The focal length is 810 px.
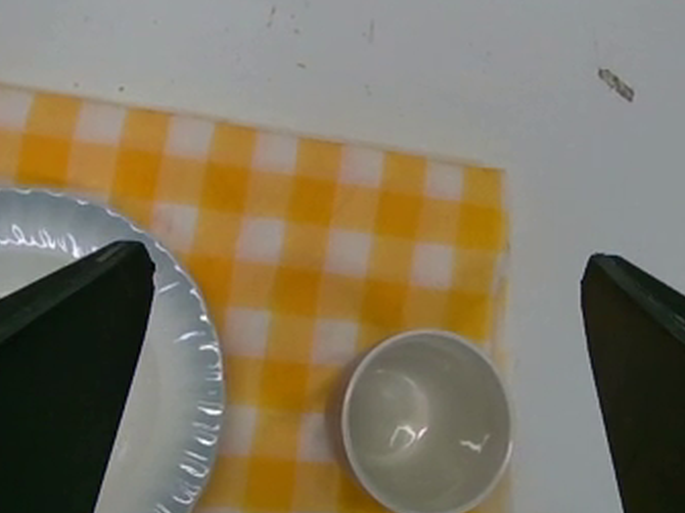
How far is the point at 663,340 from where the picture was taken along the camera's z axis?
0.105 m

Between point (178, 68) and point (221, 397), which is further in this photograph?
point (178, 68)

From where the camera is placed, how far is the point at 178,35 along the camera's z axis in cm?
48.2

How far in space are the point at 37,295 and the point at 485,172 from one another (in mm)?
389

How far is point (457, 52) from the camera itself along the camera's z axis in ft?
1.690

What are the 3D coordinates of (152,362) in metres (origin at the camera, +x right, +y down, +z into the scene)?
(-0.096, 0.053, 0.421)

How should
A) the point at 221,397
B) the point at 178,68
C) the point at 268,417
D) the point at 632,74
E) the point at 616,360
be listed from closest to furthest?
the point at 616,360 < the point at 221,397 < the point at 268,417 < the point at 178,68 < the point at 632,74

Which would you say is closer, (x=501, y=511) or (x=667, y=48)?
(x=501, y=511)

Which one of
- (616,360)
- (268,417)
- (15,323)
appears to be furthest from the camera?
(268,417)

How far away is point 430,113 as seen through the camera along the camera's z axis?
0.504 metres

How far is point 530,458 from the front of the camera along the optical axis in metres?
0.476

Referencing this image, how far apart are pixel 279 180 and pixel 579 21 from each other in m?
0.247

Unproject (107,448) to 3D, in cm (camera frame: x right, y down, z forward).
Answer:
(-3.8, 3.1, 13.7)

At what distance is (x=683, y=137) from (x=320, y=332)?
0.287 meters

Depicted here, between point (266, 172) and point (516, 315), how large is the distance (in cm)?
17.4

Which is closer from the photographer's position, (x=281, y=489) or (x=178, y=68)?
(x=281, y=489)

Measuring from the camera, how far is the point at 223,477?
1.429ft

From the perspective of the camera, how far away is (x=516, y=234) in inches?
19.70

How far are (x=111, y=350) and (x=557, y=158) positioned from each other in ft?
1.398

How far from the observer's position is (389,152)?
0.472 metres

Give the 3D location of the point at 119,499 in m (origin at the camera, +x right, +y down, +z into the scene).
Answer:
(-0.106, 0.116, 0.405)

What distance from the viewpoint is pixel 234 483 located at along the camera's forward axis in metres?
0.436

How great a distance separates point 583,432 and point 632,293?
0.391 metres
